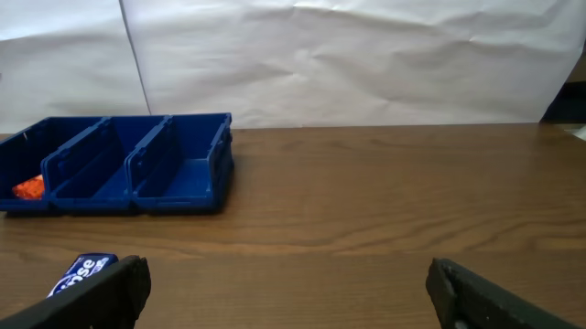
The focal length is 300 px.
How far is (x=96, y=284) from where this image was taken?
0.237 ft

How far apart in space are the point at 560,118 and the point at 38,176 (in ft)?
3.024

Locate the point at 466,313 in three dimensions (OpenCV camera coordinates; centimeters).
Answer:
(4.7, 4.0, 8.1)

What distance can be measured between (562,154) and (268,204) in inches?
19.97

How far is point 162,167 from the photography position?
0.420 metres

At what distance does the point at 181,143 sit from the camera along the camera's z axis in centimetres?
48.8

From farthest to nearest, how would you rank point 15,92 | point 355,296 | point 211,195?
1. point 15,92
2. point 211,195
3. point 355,296

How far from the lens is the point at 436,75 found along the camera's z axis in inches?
21.00

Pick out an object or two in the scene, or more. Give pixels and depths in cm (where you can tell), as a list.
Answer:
- blue pack [83, 270]
- tray [184, 169]: 48.0 cm

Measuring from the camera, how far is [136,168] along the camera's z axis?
14.10 inches

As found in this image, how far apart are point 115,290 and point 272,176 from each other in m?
0.386

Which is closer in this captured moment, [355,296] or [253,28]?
[355,296]

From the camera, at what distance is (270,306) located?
27.0 centimetres

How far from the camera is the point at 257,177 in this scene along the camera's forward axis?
0.462 metres

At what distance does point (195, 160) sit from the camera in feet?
1.646

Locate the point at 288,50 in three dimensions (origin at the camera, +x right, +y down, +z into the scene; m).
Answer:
(-0.004, -0.193, 0.495)

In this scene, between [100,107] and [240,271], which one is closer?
[240,271]

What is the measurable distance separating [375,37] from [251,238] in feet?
1.219
